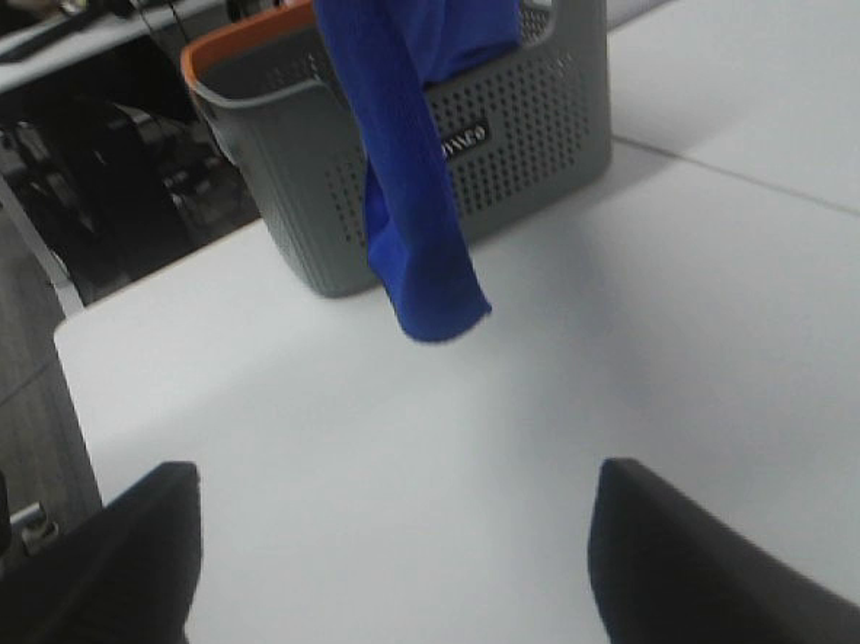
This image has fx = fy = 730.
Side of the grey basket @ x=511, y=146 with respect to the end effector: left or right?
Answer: right
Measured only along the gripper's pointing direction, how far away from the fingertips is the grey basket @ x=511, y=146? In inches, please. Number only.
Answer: 17.2
